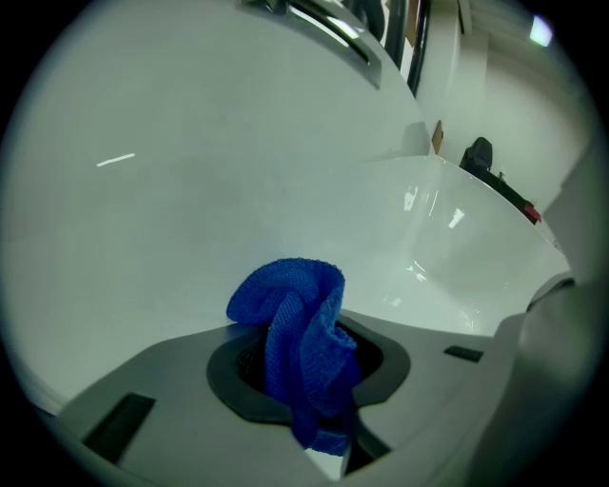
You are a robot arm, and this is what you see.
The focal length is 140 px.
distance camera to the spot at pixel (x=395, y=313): 35.8 centimeters
